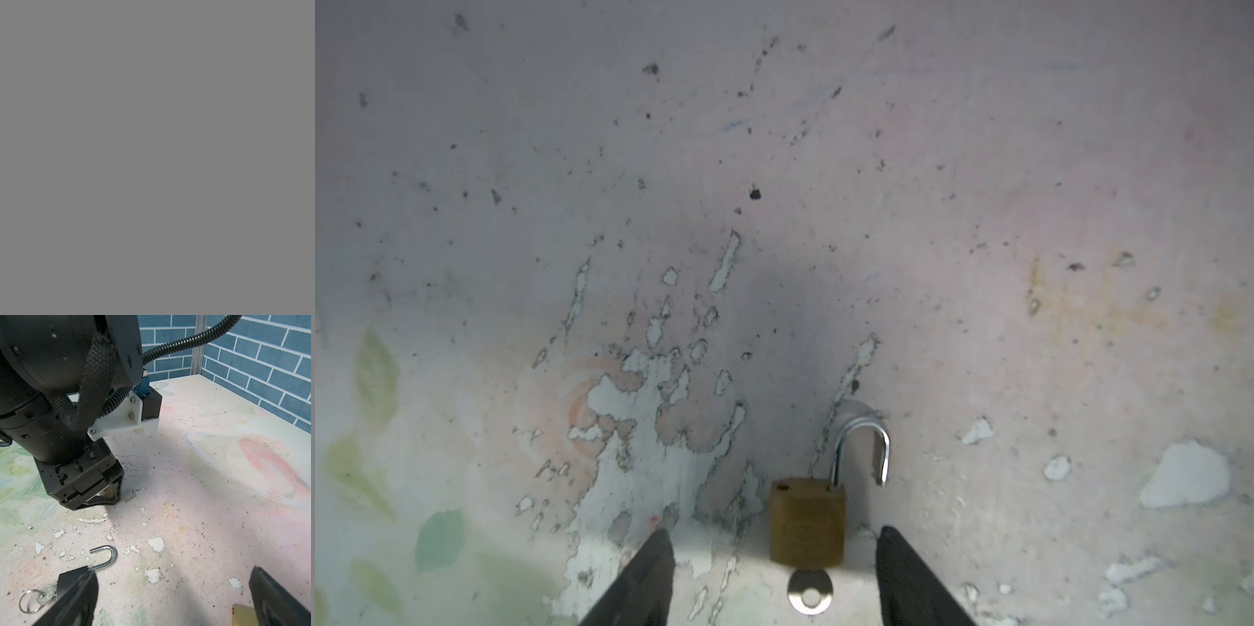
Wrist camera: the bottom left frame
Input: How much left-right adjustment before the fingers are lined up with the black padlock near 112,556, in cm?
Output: Best guess: 6.8 cm to the left.
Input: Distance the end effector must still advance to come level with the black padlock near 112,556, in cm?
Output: The black padlock near 112,556 is 8.7 cm ahead.
